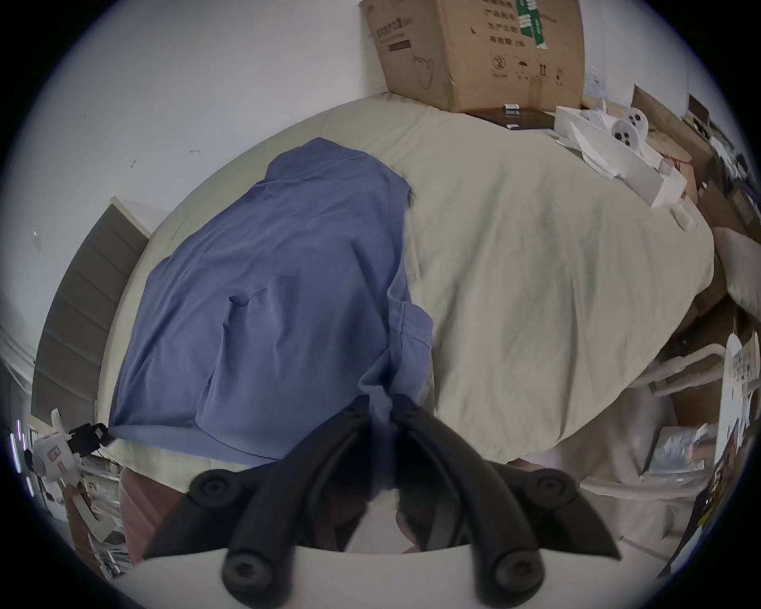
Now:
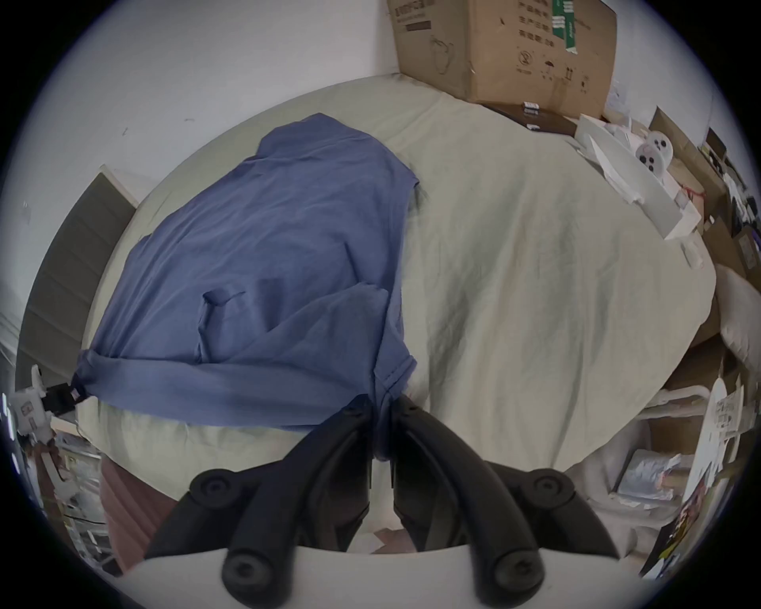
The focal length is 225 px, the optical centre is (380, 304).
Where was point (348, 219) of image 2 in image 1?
[353, 224]
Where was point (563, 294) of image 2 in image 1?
[547, 263]
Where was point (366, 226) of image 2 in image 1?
[369, 228]
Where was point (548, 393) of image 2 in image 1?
[546, 348]
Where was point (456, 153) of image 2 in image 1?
[442, 160]
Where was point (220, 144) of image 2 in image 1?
[227, 173]
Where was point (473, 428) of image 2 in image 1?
[478, 383]
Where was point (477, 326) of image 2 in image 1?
[471, 295]
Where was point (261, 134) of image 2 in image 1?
[268, 160]
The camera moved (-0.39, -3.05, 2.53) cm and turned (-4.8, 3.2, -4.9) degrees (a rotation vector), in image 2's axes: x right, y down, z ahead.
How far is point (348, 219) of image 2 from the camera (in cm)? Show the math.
In image 1: (353, 224)
Lens distortion: small
Corrected for the turn = (353, 224) rotated by (4.8, -3.2, 4.9) degrees = (347, 199)
Disparity in y = 199 - 219 = -20 px
Pixels from centre = 199 - 304 = -105 px
Depth = (focal length * move down - pixels from centre * move ahead) / disparity = (225 * (-3.05) - (-105) * 2.53) / (-20) = (-686.25 - (-265.65)) / (-20) = -420.6 / (-20) = 21.0 cm
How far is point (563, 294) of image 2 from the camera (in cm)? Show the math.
In image 1: (547, 263)
Lens distortion: too large to triangulate
Estimated depth ≈ 14.4 cm
